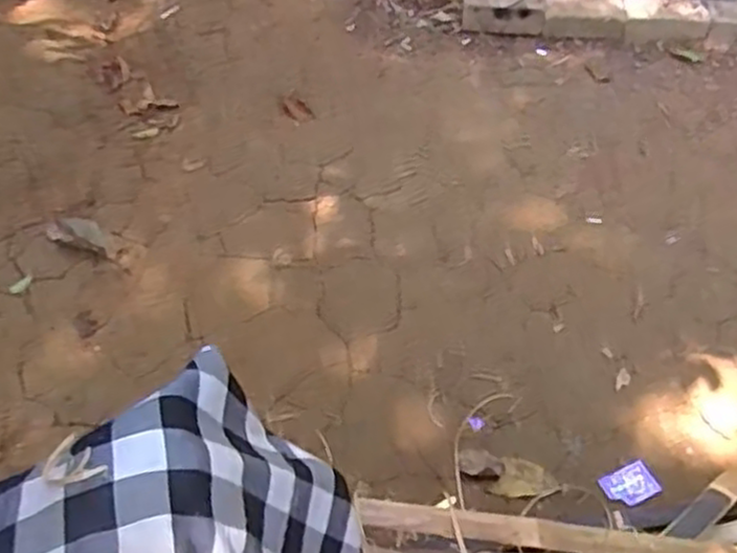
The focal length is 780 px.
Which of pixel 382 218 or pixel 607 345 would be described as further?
pixel 382 218

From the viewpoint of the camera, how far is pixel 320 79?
1.912 metres

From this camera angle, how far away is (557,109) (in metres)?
1.809

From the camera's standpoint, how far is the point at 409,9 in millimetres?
2040

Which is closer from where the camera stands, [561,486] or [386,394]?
[561,486]

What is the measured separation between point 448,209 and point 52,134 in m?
0.992

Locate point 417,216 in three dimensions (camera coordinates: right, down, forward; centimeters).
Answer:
(10.0, -12.4, 159.3)

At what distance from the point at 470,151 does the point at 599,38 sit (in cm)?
51.5

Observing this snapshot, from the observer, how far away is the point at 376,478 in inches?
47.59

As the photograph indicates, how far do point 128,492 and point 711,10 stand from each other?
6.324 ft

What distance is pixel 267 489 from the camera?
0.533 metres

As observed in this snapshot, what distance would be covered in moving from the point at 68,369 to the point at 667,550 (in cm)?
103.4

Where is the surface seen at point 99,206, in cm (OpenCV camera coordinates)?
(-57.2, -14.9, 169.2)

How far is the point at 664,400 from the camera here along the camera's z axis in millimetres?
1259

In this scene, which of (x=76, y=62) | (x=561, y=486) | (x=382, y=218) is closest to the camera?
(x=561, y=486)

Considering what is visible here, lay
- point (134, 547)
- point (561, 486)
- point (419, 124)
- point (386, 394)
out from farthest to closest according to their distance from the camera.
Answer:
point (419, 124) → point (386, 394) → point (561, 486) → point (134, 547)

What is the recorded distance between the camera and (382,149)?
5.656ft

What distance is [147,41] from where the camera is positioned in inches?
86.29

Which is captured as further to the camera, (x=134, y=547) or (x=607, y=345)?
(x=607, y=345)

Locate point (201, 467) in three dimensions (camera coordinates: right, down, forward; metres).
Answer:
(-0.103, 0.118, 0.487)

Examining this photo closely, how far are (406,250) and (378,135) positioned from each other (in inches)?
13.88

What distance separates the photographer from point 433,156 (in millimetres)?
1706

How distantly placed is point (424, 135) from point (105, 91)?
2.786 feet
